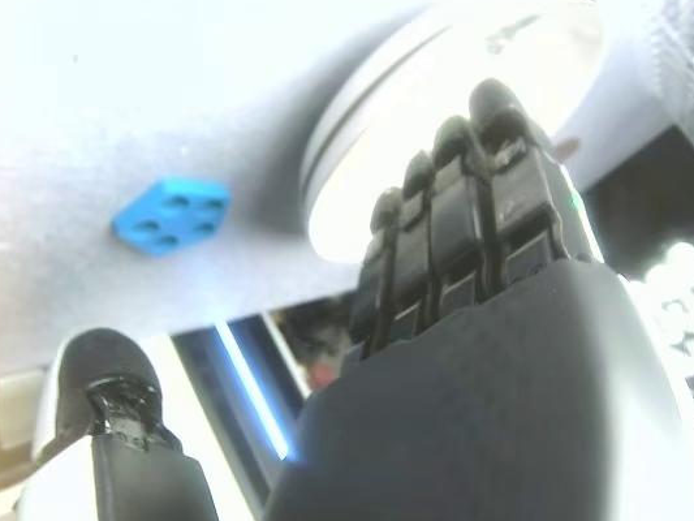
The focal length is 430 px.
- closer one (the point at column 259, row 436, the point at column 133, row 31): the point at column 133, row 31
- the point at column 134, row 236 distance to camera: 0.21m
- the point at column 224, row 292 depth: 0.34m
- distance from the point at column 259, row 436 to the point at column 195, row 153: 0.43m
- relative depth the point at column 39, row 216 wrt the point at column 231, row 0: 0.03m
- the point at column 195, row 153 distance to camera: 0.19m
